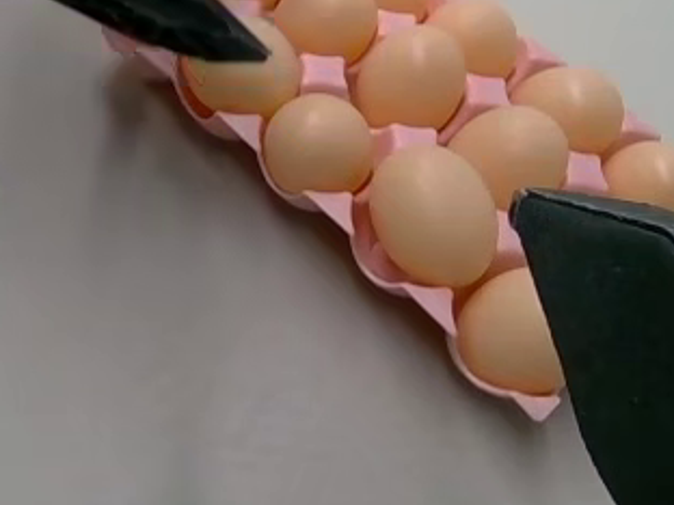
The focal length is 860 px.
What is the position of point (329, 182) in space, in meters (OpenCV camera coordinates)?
(-0.003, -0.024, 0.295)

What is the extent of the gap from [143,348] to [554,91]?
7.05 inches

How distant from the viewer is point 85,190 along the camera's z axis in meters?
0.308

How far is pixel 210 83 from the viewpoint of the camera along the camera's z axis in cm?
30.3

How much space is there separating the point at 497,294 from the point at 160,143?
0.455 ft

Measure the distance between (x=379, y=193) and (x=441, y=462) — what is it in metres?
0.088

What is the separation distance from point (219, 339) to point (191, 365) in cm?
1.4

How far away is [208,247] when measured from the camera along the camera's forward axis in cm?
31.0

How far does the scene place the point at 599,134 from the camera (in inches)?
12.96

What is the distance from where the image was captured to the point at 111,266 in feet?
0.964

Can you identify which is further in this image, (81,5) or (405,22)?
(405,22)

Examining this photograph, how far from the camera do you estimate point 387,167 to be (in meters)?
0.292

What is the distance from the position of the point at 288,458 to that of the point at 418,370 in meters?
0.057

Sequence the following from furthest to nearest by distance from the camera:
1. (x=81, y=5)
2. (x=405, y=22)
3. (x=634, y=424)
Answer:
1. (x=405, y=22)
2. (x=81, y=5)
3. (x=634, y=424)

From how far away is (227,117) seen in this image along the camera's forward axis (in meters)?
0.306

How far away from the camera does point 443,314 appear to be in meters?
0.281

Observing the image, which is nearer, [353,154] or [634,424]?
[634,424]

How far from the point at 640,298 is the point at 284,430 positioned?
20.6 centimetres

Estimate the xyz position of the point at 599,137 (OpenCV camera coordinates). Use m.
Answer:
(0.095, -0.043, 0.329)

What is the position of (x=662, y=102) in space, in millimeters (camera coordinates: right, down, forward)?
(145, -69, 405)

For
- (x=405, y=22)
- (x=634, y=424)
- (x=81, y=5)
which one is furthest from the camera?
(x=405, y=22)

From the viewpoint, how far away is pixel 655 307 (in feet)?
0.269
